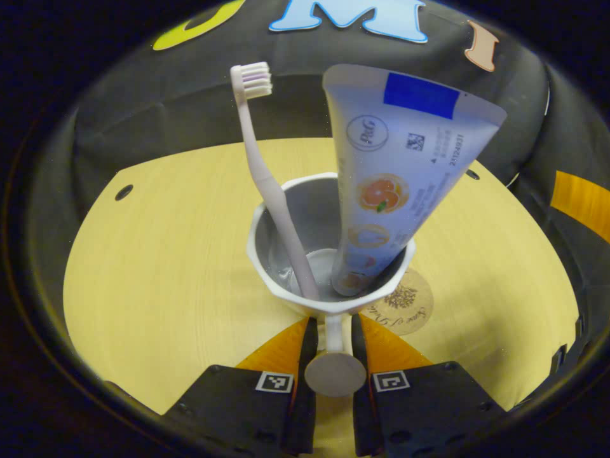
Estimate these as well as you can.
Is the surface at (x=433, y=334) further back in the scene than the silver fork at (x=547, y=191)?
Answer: no silver fork in this image
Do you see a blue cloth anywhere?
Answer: no
What's the length of the vector from the surface at (x=166, y=287) to the surface at (x=467, y=364)? Use cm.
Answer: about 37.1 centimetres
The pale wooden desktop at (x=162, y=266) or the surface at (x=425, y=146), farther from camera?
Answer: the pale wooden desktop at (x=162, y=266)
